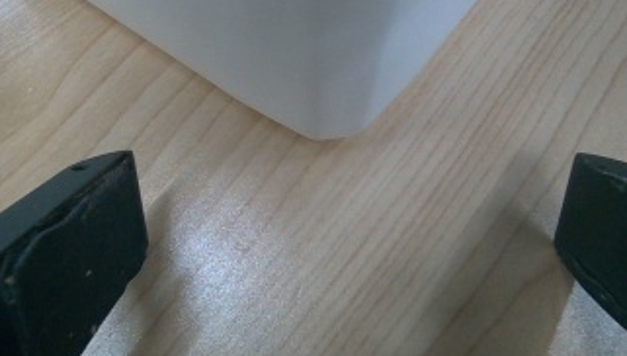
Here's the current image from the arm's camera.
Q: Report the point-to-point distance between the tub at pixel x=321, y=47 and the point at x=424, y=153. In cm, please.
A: Roughly 4.9 centimeters in a straight line.
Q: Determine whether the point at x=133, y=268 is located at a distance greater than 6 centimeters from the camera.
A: yes
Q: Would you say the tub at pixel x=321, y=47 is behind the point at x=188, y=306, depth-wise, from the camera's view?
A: no
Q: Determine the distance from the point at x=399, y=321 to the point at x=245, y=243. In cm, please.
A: Looks like 4.0 centimeters.
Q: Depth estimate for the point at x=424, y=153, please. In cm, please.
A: Approximately 11.1 centimeters.
